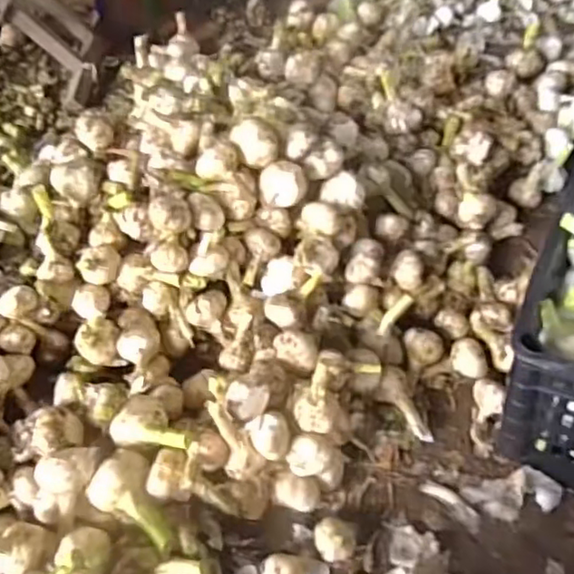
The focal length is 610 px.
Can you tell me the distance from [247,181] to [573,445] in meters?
0.484

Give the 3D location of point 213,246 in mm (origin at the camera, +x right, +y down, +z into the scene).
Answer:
(-90, -50, 743)

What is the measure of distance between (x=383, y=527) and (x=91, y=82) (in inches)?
36.31

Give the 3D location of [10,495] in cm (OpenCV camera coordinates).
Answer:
(-31.4, 23.7, 68.3)

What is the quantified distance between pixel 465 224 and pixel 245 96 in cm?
36.3

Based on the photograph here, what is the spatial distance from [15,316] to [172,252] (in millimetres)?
214

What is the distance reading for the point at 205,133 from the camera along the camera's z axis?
810 millimetres

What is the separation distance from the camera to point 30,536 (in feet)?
2.031

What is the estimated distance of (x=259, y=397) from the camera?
67.2 centimetres

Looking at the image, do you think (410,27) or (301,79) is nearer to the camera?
(301,79)

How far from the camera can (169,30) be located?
1223 millimetres

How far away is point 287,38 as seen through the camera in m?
1.278

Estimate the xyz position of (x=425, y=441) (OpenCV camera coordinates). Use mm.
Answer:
(167, 186, 750)

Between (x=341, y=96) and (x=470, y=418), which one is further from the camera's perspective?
(x=341, y=96)

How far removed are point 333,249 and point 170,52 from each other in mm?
625

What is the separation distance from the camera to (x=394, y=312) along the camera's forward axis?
2.579ft

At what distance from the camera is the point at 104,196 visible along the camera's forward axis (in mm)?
806

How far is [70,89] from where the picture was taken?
1134 mm

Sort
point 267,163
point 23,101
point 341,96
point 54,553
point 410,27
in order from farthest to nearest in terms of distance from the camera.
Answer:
1. point 410,27
2. point 23,101
3. point 341,96
4. point 267,163
5. point 54,553

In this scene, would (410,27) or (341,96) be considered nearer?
(341,96)

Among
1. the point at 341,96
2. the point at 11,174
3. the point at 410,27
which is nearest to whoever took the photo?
the point at 11,174

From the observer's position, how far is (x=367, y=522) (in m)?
0.709

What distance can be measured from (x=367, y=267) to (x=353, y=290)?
3.7cm
